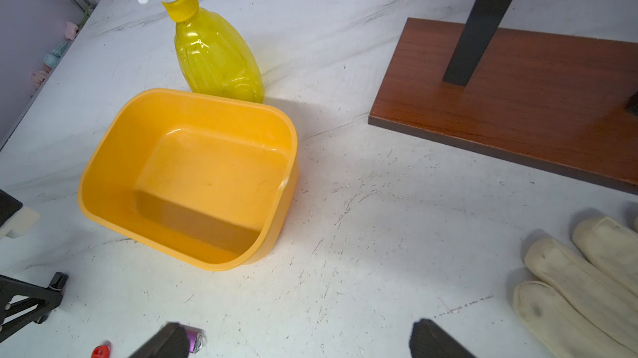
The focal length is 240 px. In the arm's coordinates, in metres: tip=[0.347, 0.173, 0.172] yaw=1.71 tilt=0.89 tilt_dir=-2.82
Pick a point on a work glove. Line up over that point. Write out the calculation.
Work glove: at (580, 284)
Where the gripper would land: (332, 319)
Gap right in the image: about 0.203 m
Gap up in the image: about 0.028 m
Image right, in the arm's axes = (cos(yaw), sin(yaw)) = (cos(1.71), sin(1.71)) = (-0.139, 0.990)
Image up, in the arm's axes = (-sin(yaw), cos(yaw)) = (-0.990, -0.139)
Move = gap right * image right + gap up * image up = 0.203 * (-0.139, 0.990) + 0.028 * (-0.990, -0.139) = (-0.056, 0.197) m
Target = tip + move = (0.347, 0.173) + (-0.056, 0.197) = (0.291, 0.370) m
Distance to move = sqrt((-0.056)^2 + 0.197^2) = 0.205 m
Lined up before the move (within 0.02 m)? 0.205 >= 0.02, so no
